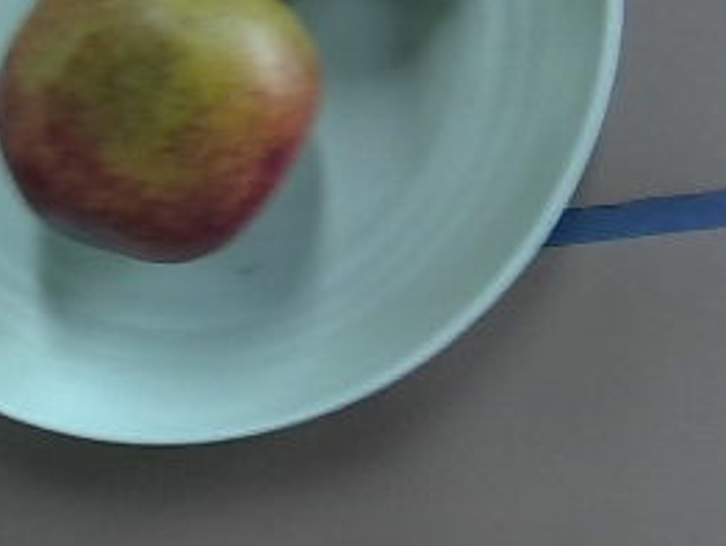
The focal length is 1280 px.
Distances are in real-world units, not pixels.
The point at [367, 62] and the point at [483, 45] sit about 3 cm from each other.
Of the two, the point at [541, 270] and the point at [225, 101], the farther is the point at [541, 270].
The point at [225, 101] and the point at [685, 189] are 14 cm apart.
Between the point at [541, 270] and the point at [666, 56], the distance is 7 cm.
Measured from the camera, the point at [491, 500] is 35 cm away.
From the lens, the point at [666, 56] is about 36 cm away.
The depth at the point at [483, 45] is 35 cm.
